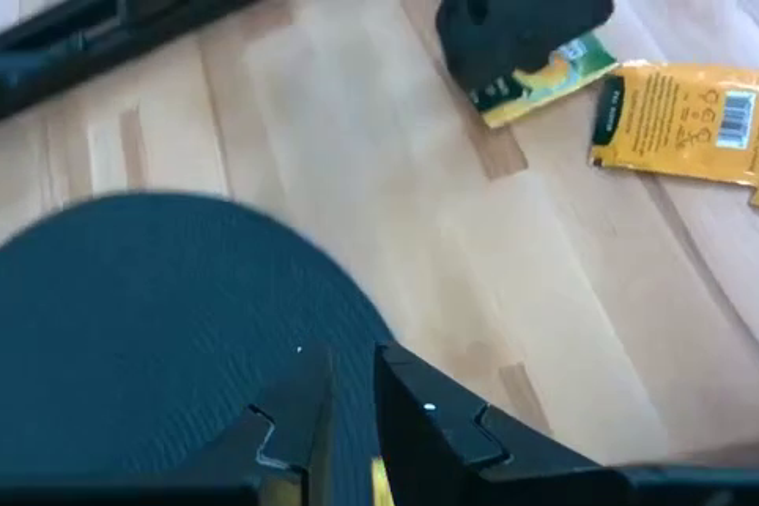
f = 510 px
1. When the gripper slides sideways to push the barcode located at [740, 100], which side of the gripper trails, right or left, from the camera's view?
left
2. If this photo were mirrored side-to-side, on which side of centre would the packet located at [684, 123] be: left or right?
left
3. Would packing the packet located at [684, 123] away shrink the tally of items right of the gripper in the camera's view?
yes
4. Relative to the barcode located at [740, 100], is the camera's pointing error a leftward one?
yes
